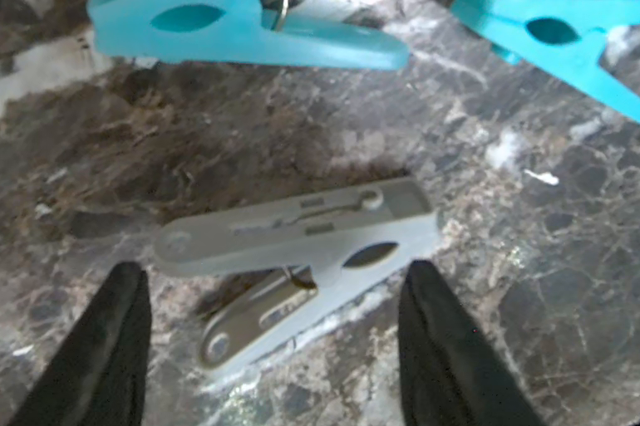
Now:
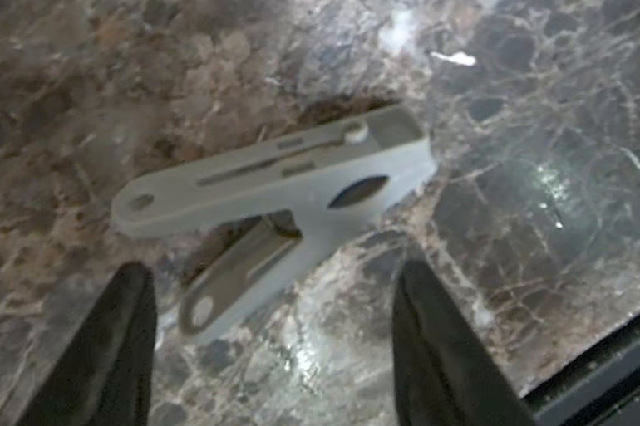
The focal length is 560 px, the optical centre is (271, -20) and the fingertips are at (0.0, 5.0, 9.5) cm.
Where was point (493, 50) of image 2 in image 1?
[574, 174]
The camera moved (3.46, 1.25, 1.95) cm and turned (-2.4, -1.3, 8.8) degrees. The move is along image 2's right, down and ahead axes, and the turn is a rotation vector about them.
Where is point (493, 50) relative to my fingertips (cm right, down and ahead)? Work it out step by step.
In image 1: (574, 174)
Lens distortion: small
Corrected for the turn = (574, 174) rotated by (2.4, 1.3, -8.8) degrees = (611, 101)
Disparity in x = 611 - 493 = 118 px
Pixels from centre = 611 - 271 = 340 px
Depth = (focal length * move right - pixels from centre * move ahead) / disparity = (560 * 3.46 - 340 * 1.95) / 118 = (1937.6 - 663) / 118 = 1274.6 / 118 = 10.8 cm
Right of the camera = (x - centre x) * depth / focal length = (493 - 271) * 10.8 / 560 = 4.3 cm
Down from the camera = (y - centre y) * depth / focal length = (50 - (-20)) * 10.8 / 560 = 1.4 cm
From the fingertips = (right, down, depth) - fingertips = (4.3, 1.4, 10.8) - (0.0, 5.0, 9.5) = (4.3, -3.6, 1.3) cm
Between the fingers? no
